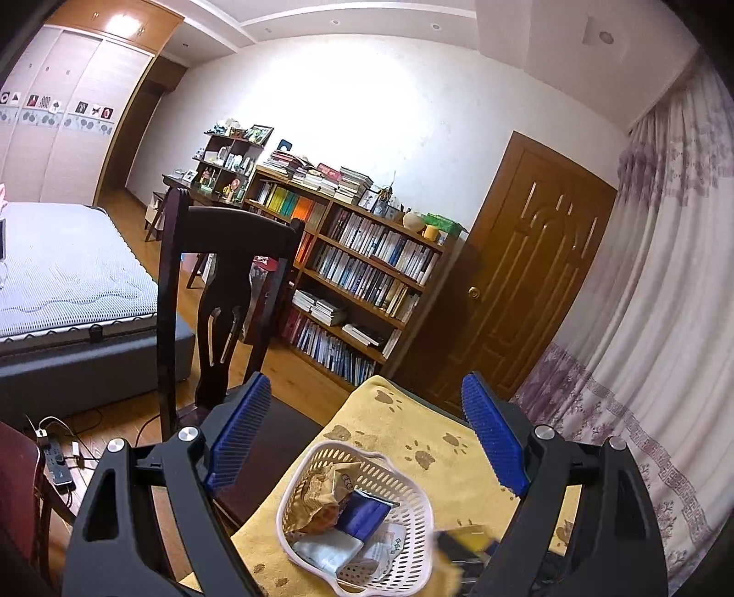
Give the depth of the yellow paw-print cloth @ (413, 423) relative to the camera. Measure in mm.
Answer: I'd say 503 millimetres.
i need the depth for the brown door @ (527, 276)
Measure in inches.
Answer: 62.8 inches or so.
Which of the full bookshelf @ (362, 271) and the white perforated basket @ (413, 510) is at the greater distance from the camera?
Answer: The full bookshelf is the more distant one.
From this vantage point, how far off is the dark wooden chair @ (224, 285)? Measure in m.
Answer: It's 0.599 metres away.
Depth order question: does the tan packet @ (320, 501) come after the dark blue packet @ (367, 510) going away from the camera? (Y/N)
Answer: N
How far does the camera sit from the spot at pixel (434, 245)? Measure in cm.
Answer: Around 156.4 centimetres.
